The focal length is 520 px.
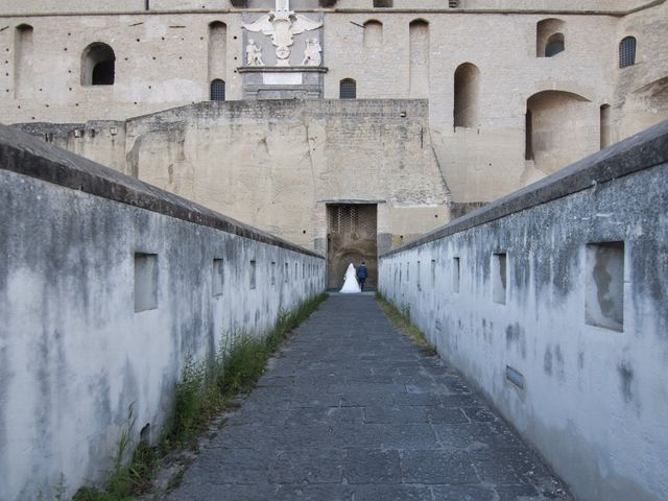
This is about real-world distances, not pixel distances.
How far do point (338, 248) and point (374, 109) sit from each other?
19.0 ft

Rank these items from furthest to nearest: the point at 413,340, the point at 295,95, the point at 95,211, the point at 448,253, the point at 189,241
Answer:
the point at 295,95, the point at 413,340, the point at 448,253, the point at 189,241, the point at 95,211

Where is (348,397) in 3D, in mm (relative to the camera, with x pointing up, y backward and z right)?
(-1322, -4652, 127)

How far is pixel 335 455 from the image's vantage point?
3281mm

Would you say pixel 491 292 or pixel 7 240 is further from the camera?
pixel 491 292

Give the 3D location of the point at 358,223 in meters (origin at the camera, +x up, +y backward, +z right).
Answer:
(1.12, -21.69, 1.03)

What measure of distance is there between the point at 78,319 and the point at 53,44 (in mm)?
32684

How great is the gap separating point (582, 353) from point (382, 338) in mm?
5510

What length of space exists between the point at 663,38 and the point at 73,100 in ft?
104

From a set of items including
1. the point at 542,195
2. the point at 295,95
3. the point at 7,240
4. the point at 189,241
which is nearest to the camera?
the point at 7,240

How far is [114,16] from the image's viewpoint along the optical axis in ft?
94.9

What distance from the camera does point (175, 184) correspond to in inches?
829

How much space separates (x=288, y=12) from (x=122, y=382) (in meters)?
29.0

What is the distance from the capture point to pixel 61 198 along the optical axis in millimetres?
2260

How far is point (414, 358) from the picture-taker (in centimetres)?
645

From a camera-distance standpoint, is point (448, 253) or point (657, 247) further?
point (448, 253)

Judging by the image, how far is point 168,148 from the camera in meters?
21.1

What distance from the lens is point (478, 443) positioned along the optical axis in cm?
348

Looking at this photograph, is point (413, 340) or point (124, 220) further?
point (413, 340)

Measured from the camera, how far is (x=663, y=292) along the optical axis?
76.9 inches

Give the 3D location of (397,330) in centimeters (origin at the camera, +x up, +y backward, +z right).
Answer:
(-139, -901, 110)

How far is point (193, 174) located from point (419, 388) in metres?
17.8

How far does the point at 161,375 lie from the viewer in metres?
3.34
